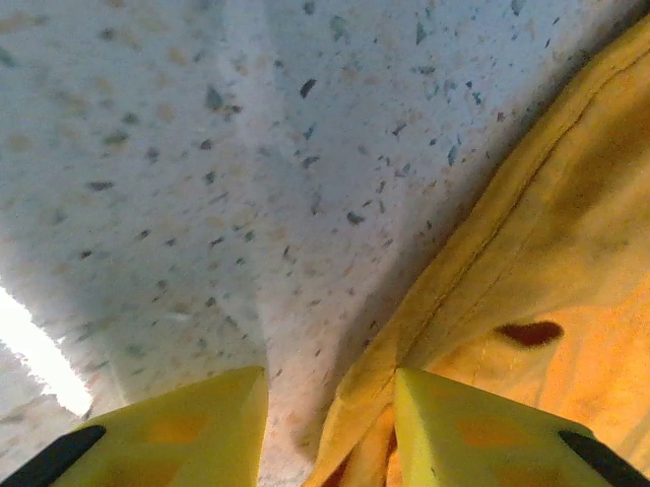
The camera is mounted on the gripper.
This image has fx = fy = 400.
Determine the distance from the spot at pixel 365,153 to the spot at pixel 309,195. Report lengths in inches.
0.5 in
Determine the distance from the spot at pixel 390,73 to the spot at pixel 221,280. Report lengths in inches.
2.0 in
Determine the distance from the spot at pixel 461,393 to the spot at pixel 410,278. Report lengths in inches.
1.2 in
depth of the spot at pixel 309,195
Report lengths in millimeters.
76 mm
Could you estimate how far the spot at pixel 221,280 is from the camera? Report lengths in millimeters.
77 mm
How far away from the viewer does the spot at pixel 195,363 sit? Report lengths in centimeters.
8.4 cm
